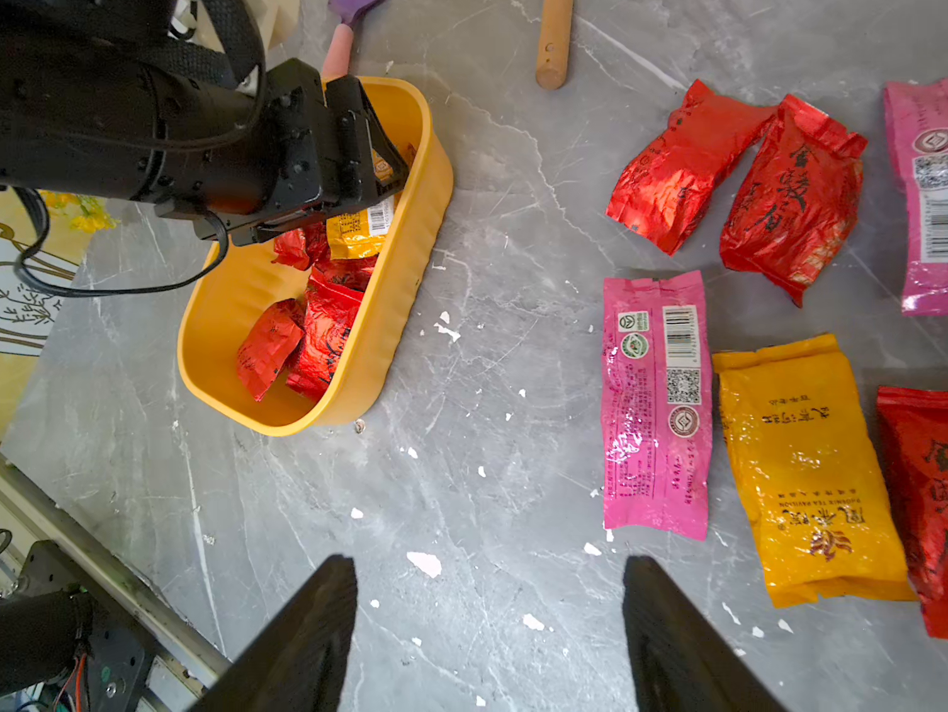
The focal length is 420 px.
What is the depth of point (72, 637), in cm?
35.4
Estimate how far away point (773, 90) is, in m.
0.272
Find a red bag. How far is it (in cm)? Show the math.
Location: (790, 225)
Opposite edges: (764, 275), (838, 122)
Apparent span = sqrt((838 - 764)**2 + (275 - 122)**2) = 170 px
True span ~ 8.8 cm
Distance from the camera = focal length * true span / apparent span = 420 * 8.8 / 170 = 21.7 cm
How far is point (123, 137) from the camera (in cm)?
15.6
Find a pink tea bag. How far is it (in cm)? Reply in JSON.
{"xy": [655, 332], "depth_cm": 23.0}
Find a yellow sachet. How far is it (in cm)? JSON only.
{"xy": [802, 455], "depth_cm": 19.5}
